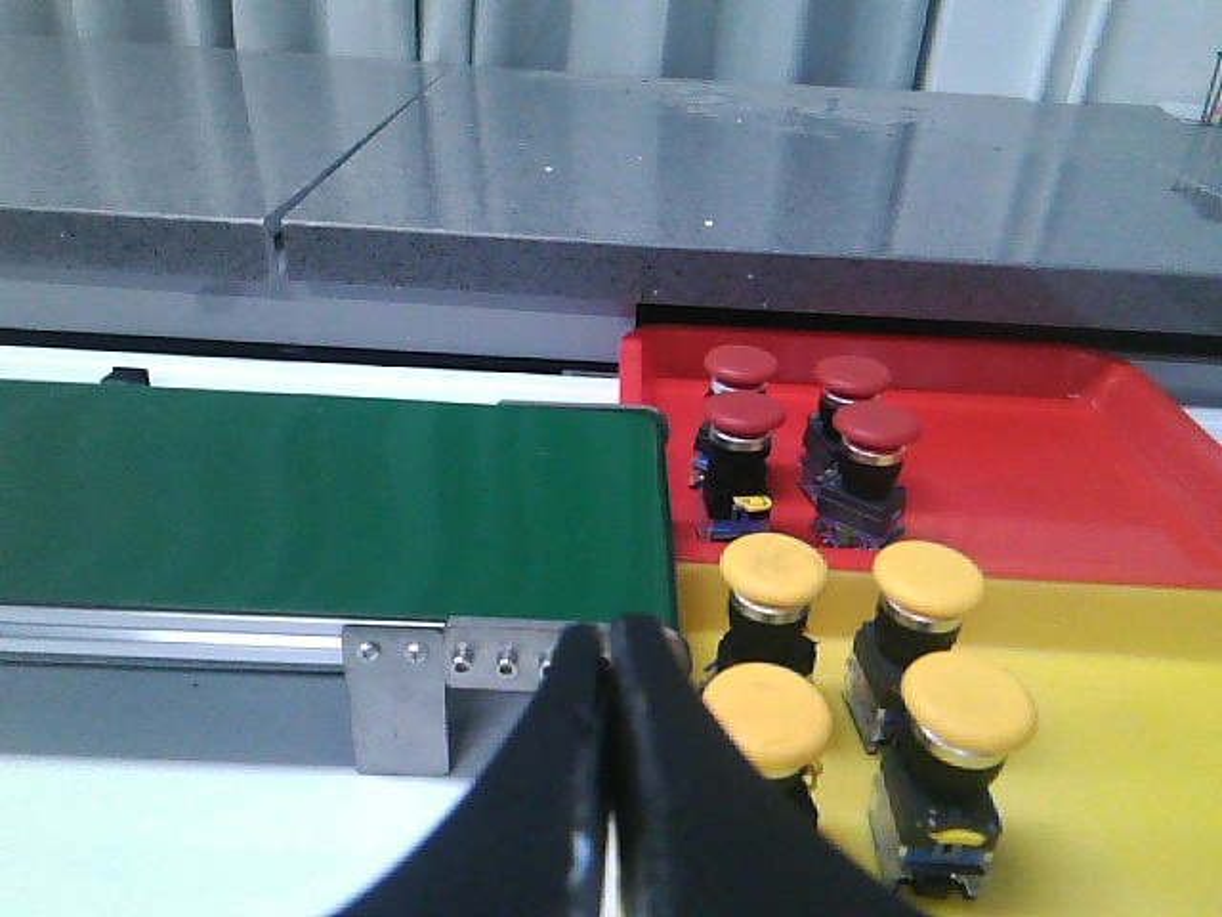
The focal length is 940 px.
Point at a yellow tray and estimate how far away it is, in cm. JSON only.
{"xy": [1110, 803], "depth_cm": 34.2}
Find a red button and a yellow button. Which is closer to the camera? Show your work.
Red button: at (749, 415), depth: about 42.6 cm
Yellow button: at (774, 715), depth: about 27.2 cm
Depths: 27.2 < 42.6
Closer to the camera: yellow button
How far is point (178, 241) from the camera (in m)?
0.57
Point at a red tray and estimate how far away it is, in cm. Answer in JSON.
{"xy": [1054, 467], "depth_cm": 54.6}
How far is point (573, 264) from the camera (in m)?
0.57
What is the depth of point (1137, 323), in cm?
58.3
